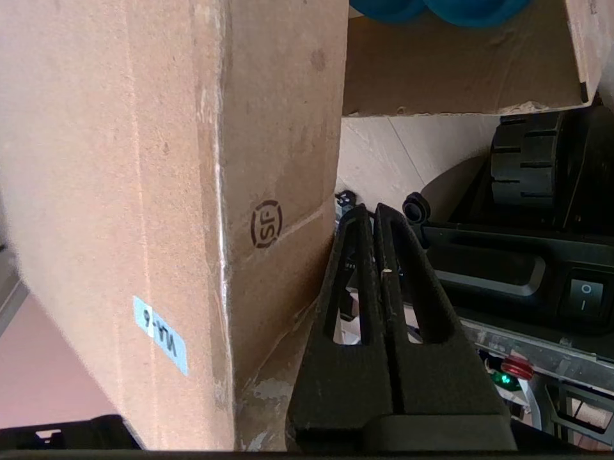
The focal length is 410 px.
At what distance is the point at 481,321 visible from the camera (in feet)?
0.96

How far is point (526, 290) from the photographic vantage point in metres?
0.27

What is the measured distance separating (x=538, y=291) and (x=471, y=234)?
0.07 m

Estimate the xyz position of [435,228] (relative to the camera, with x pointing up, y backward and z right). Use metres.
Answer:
(0.001, -0.351, 0.113)

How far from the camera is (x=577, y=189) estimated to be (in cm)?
32.1

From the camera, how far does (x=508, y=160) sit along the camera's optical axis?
13.41 inches

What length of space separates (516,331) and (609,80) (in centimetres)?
25.7

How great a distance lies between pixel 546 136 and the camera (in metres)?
0.32

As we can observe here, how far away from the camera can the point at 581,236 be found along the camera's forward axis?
10.74 inches

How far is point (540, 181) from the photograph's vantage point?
1.057 feet

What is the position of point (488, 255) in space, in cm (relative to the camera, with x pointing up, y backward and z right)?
(-1.9, -30.5, 14.0)

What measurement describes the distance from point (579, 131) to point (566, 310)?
0.523 ft

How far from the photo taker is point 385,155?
637mm
